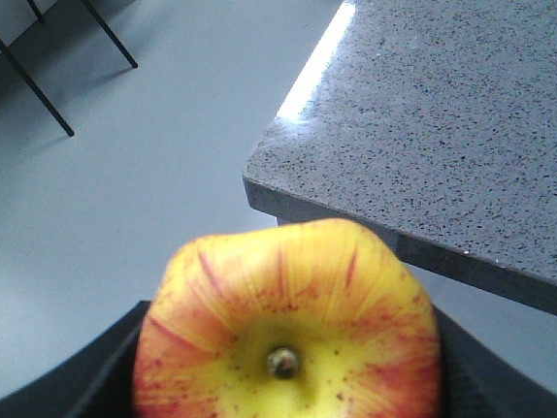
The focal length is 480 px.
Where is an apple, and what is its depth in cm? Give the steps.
Pixel: (285, 290)
Edge pixels: (139, 341), (439, 341)
Size in pixels = 439 - 139 = 300 px
Real size ~ 5.7 cm
Distance = focal length * real size / size in pixels = 480 * 5.7 / 300 = 9.1 cm
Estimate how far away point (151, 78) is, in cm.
167.7
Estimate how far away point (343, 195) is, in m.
0.33
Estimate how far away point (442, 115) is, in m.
0.37
